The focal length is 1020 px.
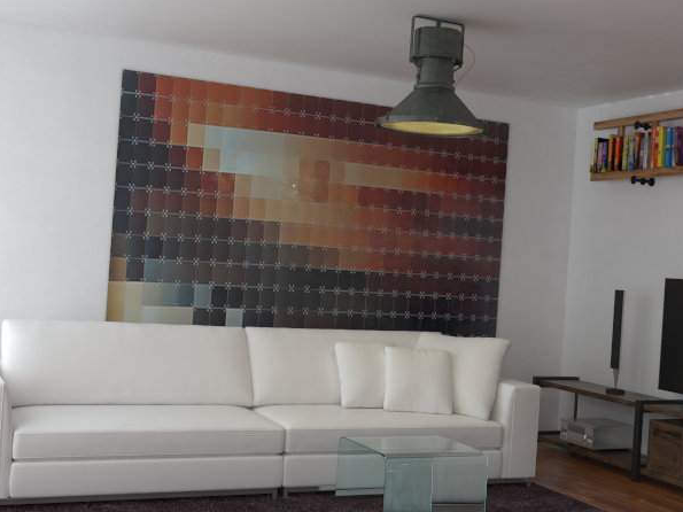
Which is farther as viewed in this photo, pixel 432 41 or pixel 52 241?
pixel 52 241

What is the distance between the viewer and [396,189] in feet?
23.0

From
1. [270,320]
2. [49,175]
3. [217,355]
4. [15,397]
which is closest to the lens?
[15,397]

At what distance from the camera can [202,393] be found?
5589mm

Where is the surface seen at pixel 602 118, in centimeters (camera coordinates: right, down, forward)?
(190, -100, 731)

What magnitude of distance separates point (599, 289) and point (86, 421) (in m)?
3.87

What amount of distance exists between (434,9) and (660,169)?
2.28 metres

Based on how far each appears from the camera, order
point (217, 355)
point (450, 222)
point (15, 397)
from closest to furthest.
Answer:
1. point (15, 397)
2. point (217, 355)
3. point (450, 222)

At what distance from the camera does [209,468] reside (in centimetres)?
505

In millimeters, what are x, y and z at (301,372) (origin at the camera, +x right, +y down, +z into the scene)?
(-227, 666, 5845)

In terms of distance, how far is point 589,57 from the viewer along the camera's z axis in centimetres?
579

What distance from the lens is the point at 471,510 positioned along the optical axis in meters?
4.89

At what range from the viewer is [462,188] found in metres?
7.21

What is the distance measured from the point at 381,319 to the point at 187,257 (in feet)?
4.64

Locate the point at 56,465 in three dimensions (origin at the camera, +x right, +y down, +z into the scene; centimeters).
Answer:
(-131, 96, 477)

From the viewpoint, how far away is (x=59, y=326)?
548 cm

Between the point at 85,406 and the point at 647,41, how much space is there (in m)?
3.49

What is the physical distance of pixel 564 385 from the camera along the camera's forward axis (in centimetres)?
698

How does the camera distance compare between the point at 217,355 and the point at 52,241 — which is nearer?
the point at 217,355

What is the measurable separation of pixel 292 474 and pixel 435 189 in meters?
2.64

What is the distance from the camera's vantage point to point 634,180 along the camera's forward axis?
6687 millimetres

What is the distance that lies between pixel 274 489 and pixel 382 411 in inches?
33.4

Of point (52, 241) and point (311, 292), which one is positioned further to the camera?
point (311, 292)
